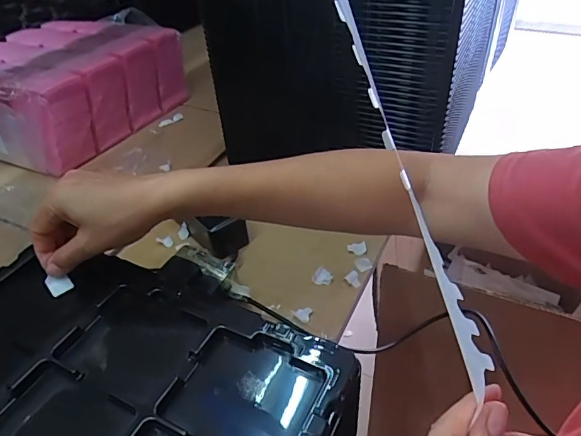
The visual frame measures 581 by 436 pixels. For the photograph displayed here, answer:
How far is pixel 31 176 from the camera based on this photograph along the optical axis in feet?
2.37

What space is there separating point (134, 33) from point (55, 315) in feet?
2.06

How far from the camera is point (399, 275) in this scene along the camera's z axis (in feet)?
2.09

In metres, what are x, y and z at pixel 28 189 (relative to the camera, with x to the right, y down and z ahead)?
(-0.404, -0.043, 0.698)

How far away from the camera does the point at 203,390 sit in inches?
13.39

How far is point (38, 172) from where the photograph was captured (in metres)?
0.73

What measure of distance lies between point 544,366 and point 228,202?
1.634 ft

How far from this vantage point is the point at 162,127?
31.94 inches

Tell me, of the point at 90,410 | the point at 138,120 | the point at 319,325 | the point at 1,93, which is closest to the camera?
the point at 90,410

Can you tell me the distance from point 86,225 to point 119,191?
38 mm

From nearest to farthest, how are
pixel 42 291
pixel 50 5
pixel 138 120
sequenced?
pixel 42 291
pixel 138 120
pixel 50 5

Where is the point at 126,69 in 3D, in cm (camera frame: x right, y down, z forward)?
(-28.4, -25.6, 77.9)

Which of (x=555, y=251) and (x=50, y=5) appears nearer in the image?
(x=555, y=251)

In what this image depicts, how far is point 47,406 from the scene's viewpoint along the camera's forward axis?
1.086 ft

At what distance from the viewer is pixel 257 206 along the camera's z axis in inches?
15.25

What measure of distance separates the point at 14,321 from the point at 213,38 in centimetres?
42.9

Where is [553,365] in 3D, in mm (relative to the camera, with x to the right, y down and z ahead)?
(351, 197, 586)

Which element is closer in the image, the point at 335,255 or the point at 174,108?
the point at 335,255

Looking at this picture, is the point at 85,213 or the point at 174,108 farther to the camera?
the point at 174,108

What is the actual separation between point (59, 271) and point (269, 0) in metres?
0.40

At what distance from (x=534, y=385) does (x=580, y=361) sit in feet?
0.25

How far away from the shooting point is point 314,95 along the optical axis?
0.65 m

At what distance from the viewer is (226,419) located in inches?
12.92
